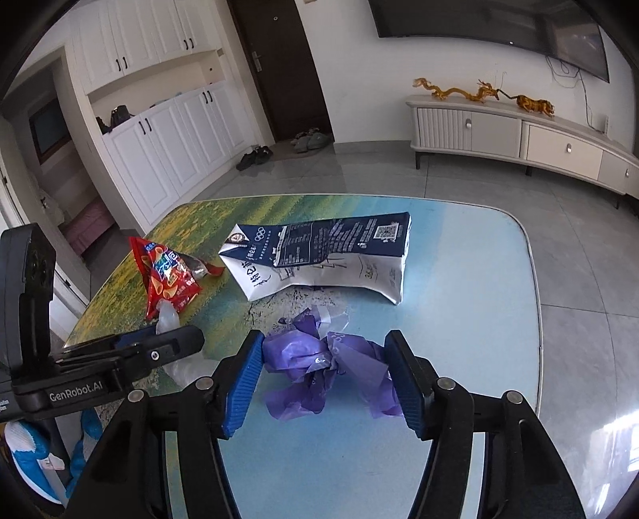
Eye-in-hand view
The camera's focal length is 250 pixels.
[request] If you stretched a string from the crumpled purple plastic wrapper at (320, 367) straight to the dark door at (280, 68), how long would it be, in cm? Answer in JSON.
[reply] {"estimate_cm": 265}
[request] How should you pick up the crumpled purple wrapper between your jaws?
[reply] Close gently around its bunched middle
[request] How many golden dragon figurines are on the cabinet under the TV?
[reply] Two
[request] From the camera, how far is the dark door at (280, 68), in cm? Answer in JSON.
[reply] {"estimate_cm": 176}
[request] Which object lies further away from the lens, the spot at (442, 230) or the crumpled purple plastic wrapper at (320, 367)? Answer in JSON.
[reply] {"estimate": "spot at (442, 230)"}
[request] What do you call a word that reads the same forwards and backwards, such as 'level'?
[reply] A word that reads the same in both directions is called a palindrome.
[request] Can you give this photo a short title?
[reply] Empty Wrappers on a Painted Table
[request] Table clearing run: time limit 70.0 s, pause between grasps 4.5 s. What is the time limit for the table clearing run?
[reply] 70.0 s
